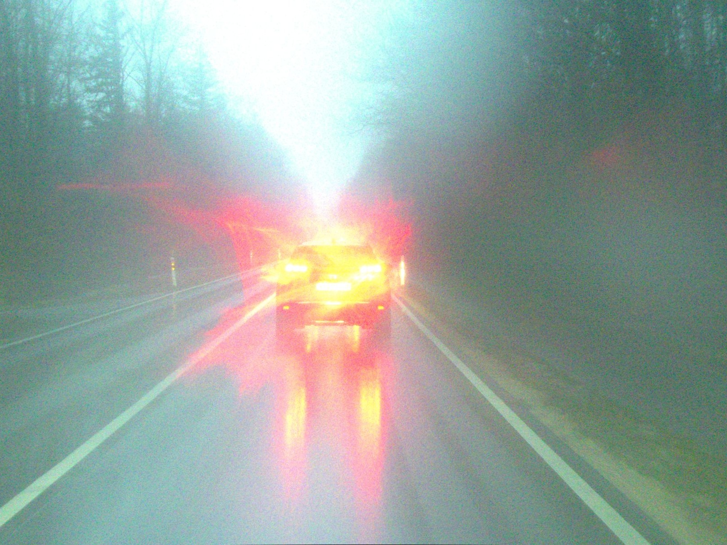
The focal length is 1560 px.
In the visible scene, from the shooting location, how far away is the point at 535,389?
16271 millimetres

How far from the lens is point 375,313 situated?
2248 centimetres

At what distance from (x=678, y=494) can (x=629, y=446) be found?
1.98 m

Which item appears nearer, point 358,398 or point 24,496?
point 24,496

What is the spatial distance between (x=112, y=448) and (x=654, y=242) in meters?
30.2

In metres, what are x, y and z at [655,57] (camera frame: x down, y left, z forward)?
(-5.17, -7.08, 37.73)

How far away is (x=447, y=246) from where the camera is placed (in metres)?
22.4

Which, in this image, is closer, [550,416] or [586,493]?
[586,493]

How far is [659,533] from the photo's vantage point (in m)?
8.17

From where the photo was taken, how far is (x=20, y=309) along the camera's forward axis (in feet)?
89.9

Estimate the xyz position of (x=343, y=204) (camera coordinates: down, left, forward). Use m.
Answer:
(-0.98, 0.28, 22.44)

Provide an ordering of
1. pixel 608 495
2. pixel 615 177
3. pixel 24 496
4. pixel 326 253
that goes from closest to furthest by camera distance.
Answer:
pixel 24 496 → pixel 608 495 → pixel 326 253 → pixel 615 177

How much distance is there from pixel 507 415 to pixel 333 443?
8.31 metres

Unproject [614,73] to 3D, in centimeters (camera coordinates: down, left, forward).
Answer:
(-510, -648, 4026)

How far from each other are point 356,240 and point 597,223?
2859 centimetres

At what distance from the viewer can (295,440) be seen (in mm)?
22502

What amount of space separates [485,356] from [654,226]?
20.6 m

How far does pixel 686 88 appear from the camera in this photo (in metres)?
37.9

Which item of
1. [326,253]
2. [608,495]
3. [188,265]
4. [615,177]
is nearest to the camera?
[608,495]

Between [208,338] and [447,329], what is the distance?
11.3 feet

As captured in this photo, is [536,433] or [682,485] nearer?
[682,485]

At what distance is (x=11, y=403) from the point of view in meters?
27.3

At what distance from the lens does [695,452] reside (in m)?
11.9
